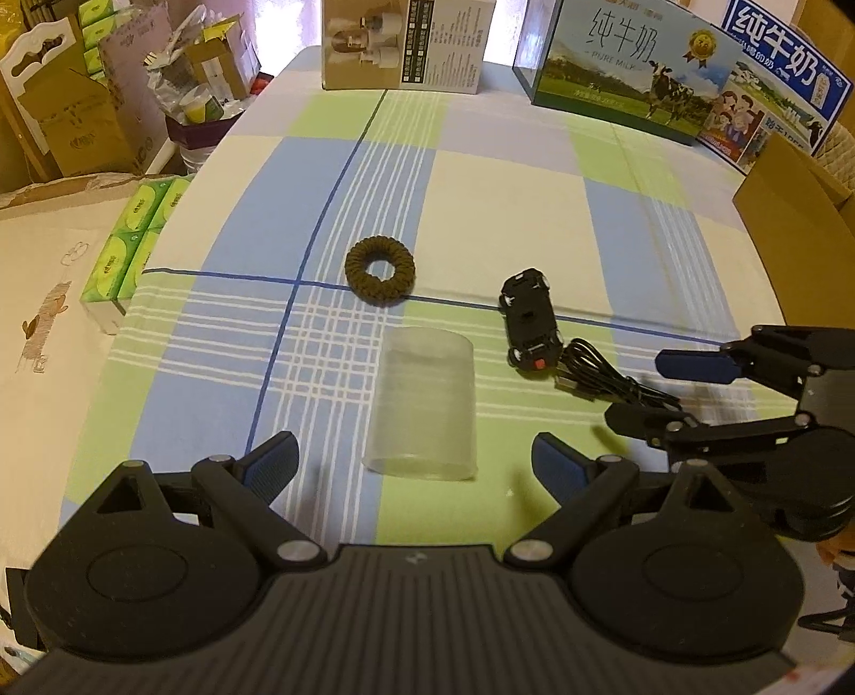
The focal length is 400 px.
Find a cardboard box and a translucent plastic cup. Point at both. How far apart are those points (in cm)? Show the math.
Cardboard box: at (224, 61), depth ≈ 66.8 cm
Translucent plastic cup: at (422, 411), depth ≈ 21.7 cm
Gap in the image plane ≈ 80.7 cm
Depth gap = 66.8 - 21.7 = 45.1 cm
Straight-line distance = sqrt(gap in the image plane^2 + depth gap^2) = sqrt(80.7^2 + 45.1^2) = 92.4 cm
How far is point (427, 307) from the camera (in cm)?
25.5
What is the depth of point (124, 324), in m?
0.226
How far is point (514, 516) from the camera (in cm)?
19.2
